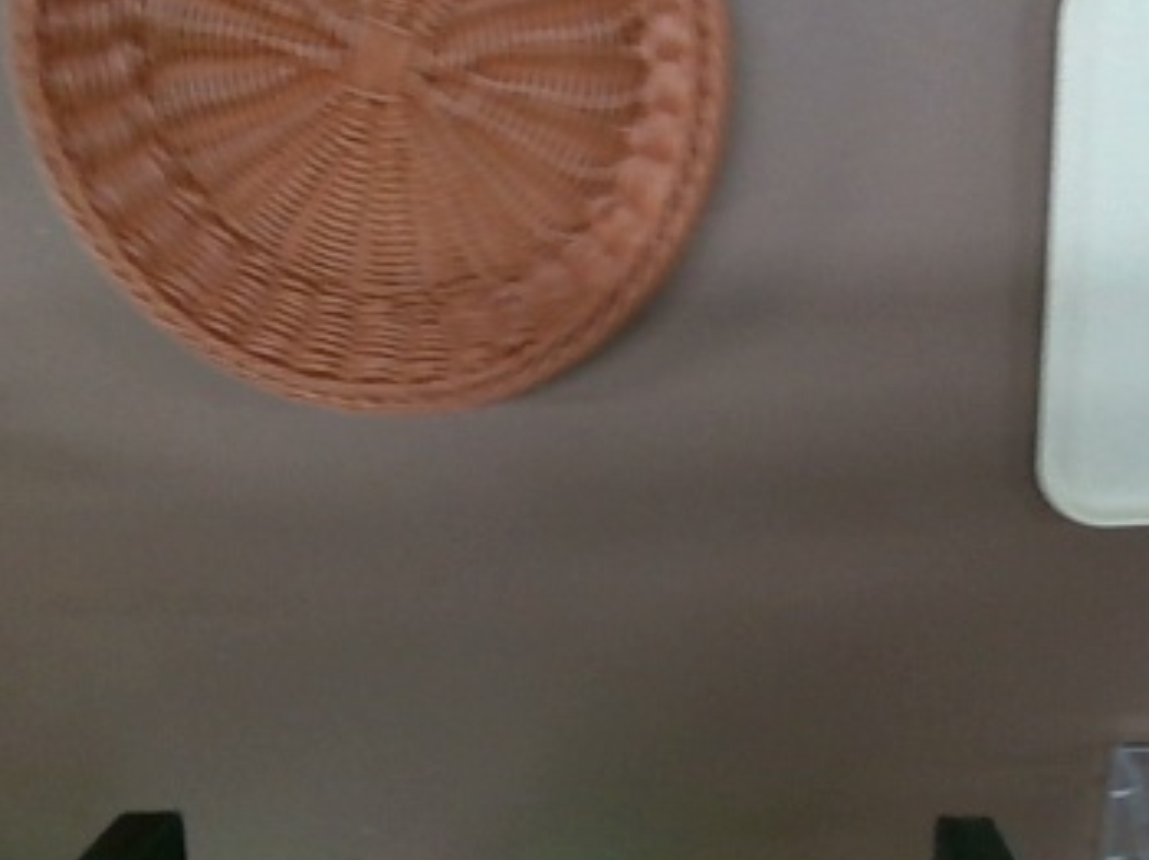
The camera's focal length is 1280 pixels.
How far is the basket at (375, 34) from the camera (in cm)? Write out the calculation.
True size ≈ 28.9 cm
Edges: (14, 32), (727, 32)
Apparent size = 727 − 14 = 713 px
Depth = focal length × true size / apparent size = 1280 × 28.9 / 713 = 51.9 cm
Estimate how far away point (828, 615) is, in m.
0.648
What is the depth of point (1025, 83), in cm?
55.5
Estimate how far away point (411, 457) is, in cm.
63.0
